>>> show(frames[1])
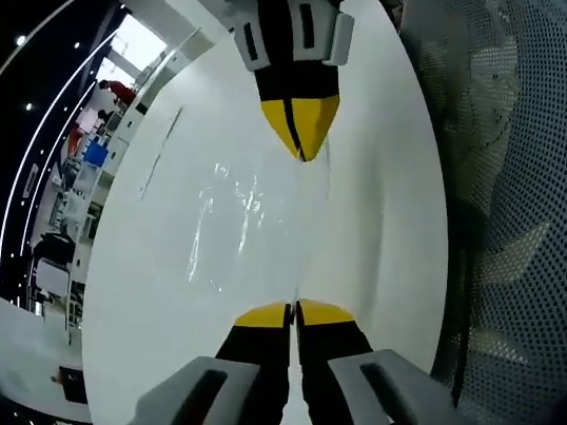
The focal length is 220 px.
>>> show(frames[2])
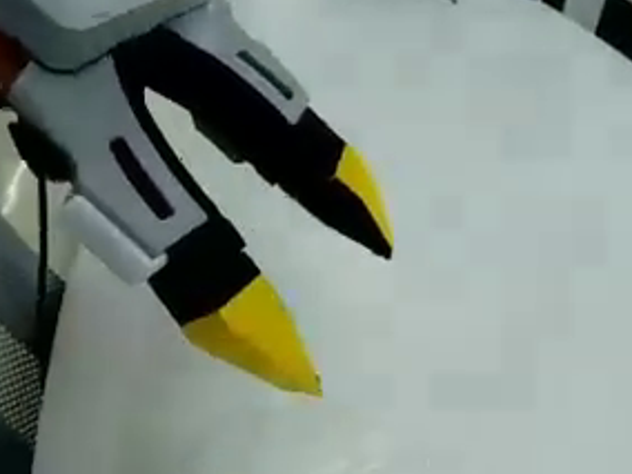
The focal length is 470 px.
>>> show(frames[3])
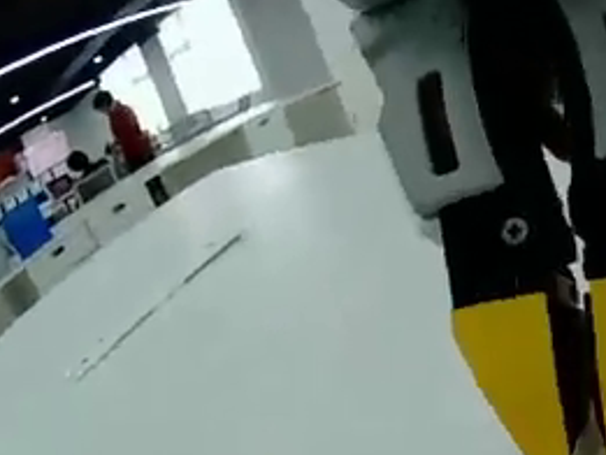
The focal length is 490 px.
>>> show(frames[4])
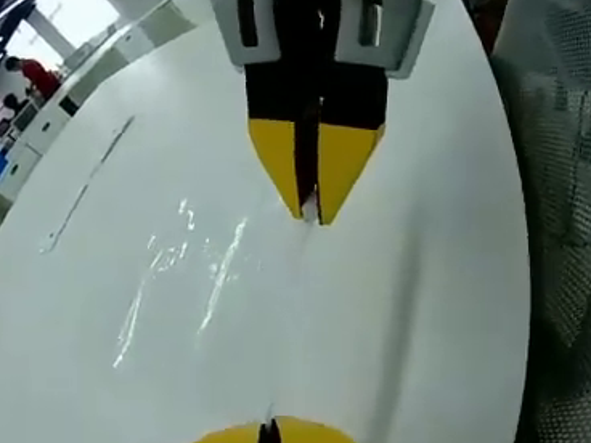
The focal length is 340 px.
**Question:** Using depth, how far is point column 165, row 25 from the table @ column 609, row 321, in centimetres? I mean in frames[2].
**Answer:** 33

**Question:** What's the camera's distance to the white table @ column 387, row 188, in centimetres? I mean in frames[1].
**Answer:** 18

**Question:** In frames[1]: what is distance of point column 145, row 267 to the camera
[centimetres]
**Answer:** 36

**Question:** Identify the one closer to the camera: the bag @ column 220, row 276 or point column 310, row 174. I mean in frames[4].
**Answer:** point column 310, row 174

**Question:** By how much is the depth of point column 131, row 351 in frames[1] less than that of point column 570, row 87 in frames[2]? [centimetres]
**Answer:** 36

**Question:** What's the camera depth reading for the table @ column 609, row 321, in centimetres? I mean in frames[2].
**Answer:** 29

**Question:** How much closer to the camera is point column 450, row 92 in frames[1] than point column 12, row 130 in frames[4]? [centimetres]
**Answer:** 304

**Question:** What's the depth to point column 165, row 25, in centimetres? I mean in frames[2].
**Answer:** 14

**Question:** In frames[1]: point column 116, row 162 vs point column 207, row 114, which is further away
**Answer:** point column 116, row 162

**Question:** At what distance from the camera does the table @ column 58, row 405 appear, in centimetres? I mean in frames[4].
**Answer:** 24

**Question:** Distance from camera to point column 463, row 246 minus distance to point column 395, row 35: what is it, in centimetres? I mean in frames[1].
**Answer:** -10

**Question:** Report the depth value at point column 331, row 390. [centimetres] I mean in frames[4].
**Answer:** 17

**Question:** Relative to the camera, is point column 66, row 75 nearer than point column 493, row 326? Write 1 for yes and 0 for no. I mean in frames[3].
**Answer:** 0

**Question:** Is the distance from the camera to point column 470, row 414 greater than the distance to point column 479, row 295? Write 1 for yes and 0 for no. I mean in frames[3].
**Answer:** 1

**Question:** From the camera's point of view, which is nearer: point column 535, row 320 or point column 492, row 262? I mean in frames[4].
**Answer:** point column 535, row 320

